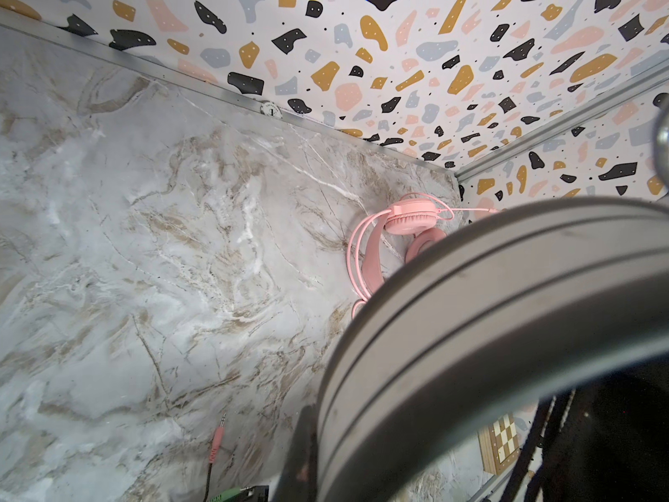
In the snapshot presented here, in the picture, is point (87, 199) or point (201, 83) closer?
point (87, 199)

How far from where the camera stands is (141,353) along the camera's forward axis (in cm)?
29.9

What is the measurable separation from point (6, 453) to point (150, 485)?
4.81 inches

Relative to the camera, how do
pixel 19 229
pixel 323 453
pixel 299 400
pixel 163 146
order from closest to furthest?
pixel 323 453
pixel 19 229
pixel 163 146
pixel 299 400

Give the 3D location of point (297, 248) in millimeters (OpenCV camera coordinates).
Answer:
(-60, -2, 450)

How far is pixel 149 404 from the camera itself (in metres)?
0.293

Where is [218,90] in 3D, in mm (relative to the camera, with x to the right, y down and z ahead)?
(-181, -232, 446)

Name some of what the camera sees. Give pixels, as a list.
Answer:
- band [522,304]

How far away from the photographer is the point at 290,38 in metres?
0.405

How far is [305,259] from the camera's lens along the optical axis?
454 mm

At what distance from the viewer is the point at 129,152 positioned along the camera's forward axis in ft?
1.113

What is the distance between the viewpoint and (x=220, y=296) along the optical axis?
1.189ft

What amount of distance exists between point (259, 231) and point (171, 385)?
0.693ft

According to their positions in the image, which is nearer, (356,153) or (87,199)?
(87,199)

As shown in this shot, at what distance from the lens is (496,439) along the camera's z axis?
623 mm

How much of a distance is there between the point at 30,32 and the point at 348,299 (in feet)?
1.645

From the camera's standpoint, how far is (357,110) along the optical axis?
563 millimetres

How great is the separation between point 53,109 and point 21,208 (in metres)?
0.108
